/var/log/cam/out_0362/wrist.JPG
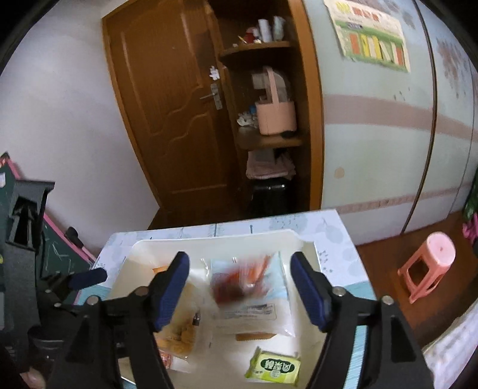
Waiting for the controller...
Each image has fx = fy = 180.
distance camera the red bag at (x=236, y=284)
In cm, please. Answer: 24.7 centimetres
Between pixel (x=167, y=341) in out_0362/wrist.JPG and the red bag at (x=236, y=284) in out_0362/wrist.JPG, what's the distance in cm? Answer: 13.5 centimetres
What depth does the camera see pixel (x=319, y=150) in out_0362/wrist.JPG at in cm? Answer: 63.5 centimetres
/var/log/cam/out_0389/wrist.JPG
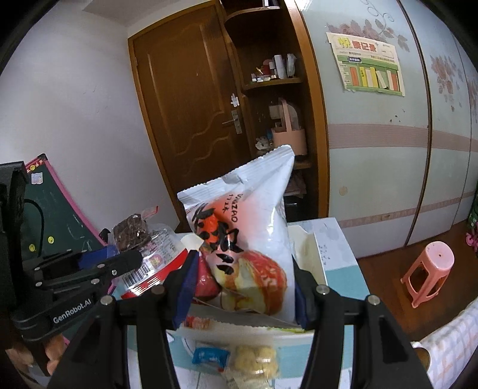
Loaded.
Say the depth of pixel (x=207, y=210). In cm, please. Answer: 10.2 centimetres
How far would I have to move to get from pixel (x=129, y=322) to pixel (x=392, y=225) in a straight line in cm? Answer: 134.1 centimetres
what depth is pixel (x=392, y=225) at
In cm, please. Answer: 88.3 centimetres
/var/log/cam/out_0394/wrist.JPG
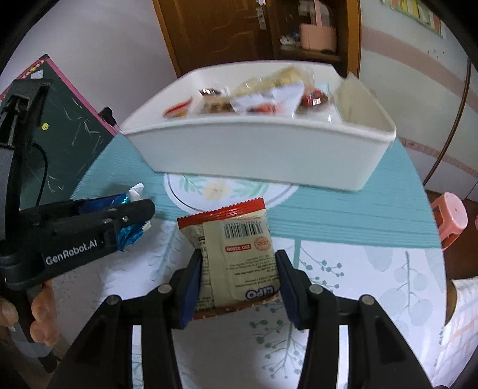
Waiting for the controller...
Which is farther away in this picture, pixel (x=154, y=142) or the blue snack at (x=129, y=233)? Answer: Pixel (x=154, y=142)
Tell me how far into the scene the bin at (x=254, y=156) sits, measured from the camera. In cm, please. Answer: 17.2 centimetres
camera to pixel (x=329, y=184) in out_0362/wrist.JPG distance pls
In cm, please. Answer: 74.8 centimetres
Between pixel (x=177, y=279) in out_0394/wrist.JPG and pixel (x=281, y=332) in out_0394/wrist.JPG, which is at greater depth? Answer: Pixel (x=281, y=332) in out_0394/wrist.JPG
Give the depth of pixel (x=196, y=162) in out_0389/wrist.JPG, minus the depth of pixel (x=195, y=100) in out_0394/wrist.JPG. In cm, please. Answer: 119.2 centimetres
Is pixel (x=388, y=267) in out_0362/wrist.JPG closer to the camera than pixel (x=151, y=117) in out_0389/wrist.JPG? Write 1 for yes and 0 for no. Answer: 1
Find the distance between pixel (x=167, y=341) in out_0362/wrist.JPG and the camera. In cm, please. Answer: 19.0 centimetres
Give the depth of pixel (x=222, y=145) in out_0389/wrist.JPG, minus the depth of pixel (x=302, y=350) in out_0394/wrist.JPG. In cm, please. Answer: 131.9 centimetres
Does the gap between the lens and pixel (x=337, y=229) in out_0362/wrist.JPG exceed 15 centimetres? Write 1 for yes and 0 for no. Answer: 1
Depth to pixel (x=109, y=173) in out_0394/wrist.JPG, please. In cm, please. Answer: 29.0 centimetres
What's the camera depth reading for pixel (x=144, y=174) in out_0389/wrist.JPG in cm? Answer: 136.3 centimetres
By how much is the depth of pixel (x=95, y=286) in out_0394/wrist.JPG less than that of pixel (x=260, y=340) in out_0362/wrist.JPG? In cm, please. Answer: 5.1 centimetres
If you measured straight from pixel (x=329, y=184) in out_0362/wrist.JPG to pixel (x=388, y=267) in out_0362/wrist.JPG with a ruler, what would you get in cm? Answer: 70.5 centimetres
